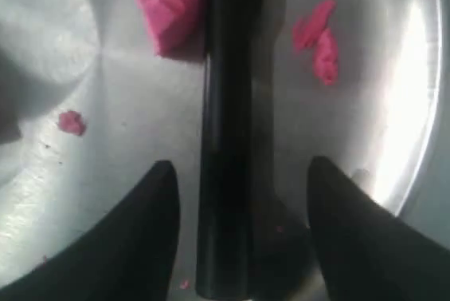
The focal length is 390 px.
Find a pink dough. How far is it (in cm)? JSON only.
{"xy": [72, 123], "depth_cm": 16.3}
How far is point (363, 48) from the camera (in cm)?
15.5
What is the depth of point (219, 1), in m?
0.146
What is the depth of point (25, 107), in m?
0.165
